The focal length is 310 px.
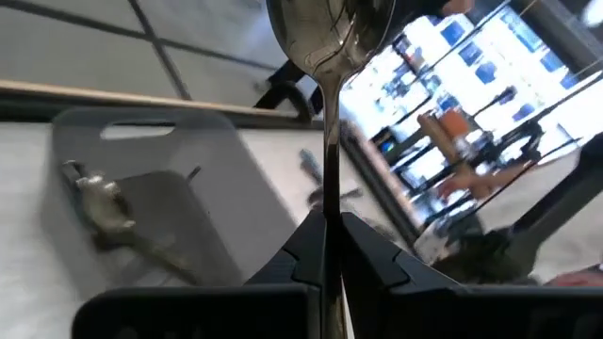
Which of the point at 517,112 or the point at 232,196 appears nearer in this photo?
the point at 232,196

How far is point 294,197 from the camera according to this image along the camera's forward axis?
426 mm

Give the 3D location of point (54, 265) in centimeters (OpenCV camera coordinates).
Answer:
(-16.3, 6.0, 19.6)

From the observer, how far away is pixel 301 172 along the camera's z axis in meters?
0.474

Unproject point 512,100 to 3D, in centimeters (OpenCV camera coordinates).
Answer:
(182.5, -63.7, 265.7)

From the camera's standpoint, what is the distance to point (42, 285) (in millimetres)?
186

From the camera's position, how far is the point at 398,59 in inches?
126.61

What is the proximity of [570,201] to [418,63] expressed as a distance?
2.939 meters

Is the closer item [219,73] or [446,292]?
[446,292]

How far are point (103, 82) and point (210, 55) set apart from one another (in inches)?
33.98

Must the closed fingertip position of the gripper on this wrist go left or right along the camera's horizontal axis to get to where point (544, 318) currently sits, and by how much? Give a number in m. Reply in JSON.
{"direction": "right", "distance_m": 0.018}

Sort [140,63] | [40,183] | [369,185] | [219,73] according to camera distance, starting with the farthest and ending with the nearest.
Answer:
1. [219,73]
2. [140,63]
3. [369,185]
4. [40,183]

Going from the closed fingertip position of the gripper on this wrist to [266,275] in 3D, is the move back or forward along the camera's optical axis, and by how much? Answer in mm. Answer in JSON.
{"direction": "back", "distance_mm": 45}

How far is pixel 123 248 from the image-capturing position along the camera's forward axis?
0.746 ft

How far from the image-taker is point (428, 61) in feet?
10.039

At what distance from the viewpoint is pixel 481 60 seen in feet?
9.223

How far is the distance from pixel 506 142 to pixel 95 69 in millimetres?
2785

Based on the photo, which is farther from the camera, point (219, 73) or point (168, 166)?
point (219, 73)

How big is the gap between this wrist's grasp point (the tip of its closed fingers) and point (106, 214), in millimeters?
185

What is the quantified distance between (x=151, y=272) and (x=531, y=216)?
23.50 inches

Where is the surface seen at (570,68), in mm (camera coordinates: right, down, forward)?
(2169, -852, 2462)

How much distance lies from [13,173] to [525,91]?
3281 mm

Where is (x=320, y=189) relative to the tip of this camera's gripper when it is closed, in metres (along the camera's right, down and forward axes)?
(0.015, 0.007, 0.366)

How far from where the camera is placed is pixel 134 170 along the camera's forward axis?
0.852 feet

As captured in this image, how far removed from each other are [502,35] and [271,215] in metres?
3.324

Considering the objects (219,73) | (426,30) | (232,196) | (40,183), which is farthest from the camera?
(426,30)

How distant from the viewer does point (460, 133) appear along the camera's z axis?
2423 millimetres
